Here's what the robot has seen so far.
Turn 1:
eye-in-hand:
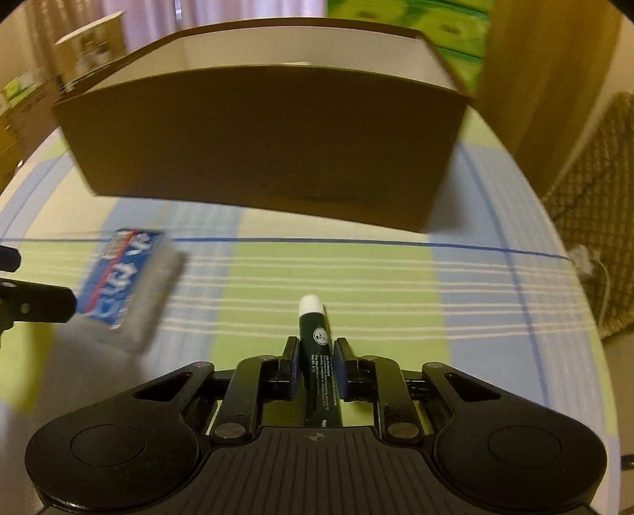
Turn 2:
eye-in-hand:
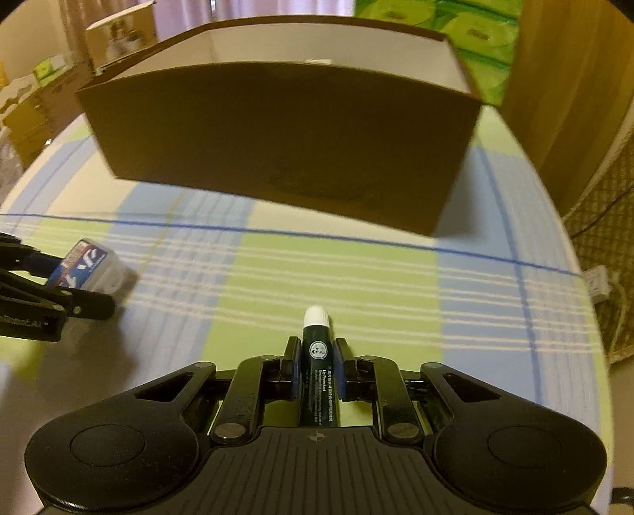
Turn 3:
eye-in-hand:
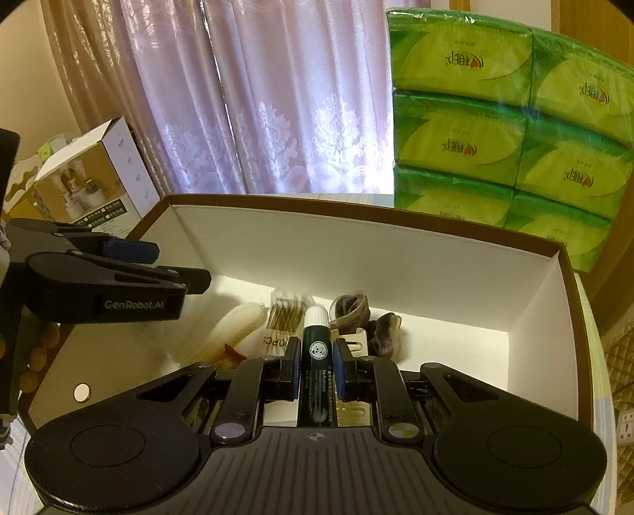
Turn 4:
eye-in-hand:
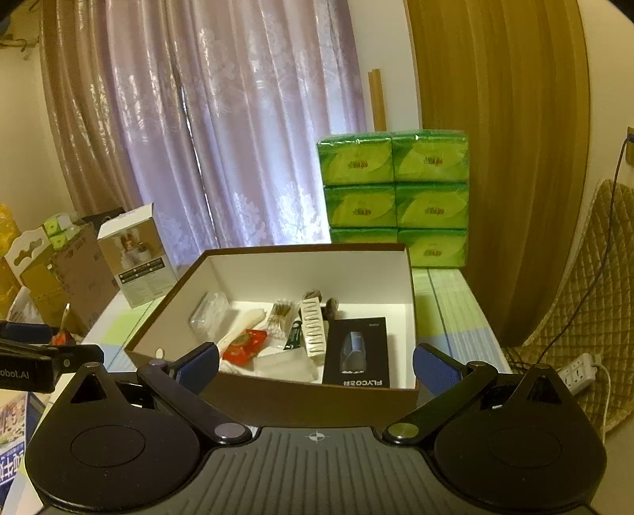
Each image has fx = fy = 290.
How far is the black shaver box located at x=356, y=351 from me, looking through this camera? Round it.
~36 cm
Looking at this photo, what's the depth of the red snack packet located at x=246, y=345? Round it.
~42 cm
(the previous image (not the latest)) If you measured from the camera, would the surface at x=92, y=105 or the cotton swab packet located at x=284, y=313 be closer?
The cotton swab packet located at x=284, y=313
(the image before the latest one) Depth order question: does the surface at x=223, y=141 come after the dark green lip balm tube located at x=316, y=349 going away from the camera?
Yes
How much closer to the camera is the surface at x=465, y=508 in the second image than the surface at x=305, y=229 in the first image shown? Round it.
19 cm
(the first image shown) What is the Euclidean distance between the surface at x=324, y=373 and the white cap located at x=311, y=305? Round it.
~6 cm
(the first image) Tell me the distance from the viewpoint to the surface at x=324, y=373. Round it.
~12 cm
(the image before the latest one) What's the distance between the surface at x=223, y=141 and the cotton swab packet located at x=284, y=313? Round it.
~120 cm
